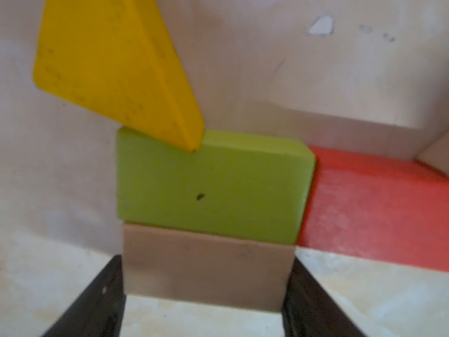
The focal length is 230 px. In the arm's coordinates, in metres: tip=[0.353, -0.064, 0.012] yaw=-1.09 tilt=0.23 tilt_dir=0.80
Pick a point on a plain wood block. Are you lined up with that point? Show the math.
Plain wood block: at (183, 265)
Going straight down, the gripper lands at: (202, 268)
Gap right in the picture ≈ -0.006 m
Gap up in the picture ≈ 0.011 m
Picture right, in the arm's axes = (cos(yaw), sin(yaw)) = (cos(-1.09), sin(-1.09)) = (0.462, -0.887)
Picture up, in the arm's axes = (-sin(yaw), cos(yaw)) = (0.887, 0.462)
Move = gap right · picture right + gap up · picture up = -0.006 · (0.462, -0.887) + 0.011 · (0.887, 0.462) = (0.007, 0.010) m
New position = tip + move = (0.353, -0.064) + (0.007, 0.010) = (0.360, -0.054) m
Length of the move = √(0.007² + 0.010²) = 0.012 m
Lined up (within 0.02 m)? 0.012 < 0.02, so yes
